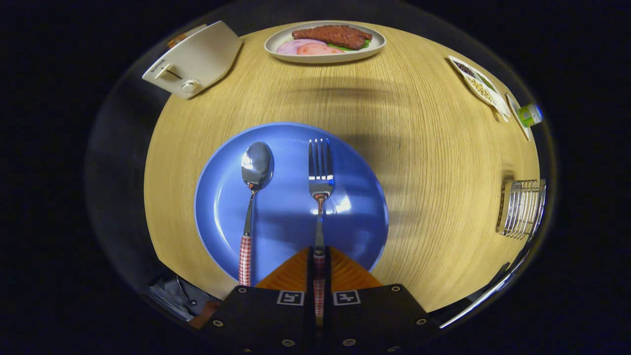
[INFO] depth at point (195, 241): 7.9 inches
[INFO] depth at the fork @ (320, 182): 6.2 inches
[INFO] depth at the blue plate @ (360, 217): 6.1 inches
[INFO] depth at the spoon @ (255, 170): 6.6 inches
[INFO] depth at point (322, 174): 6.1 inches
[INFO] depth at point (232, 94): 7.6 inches
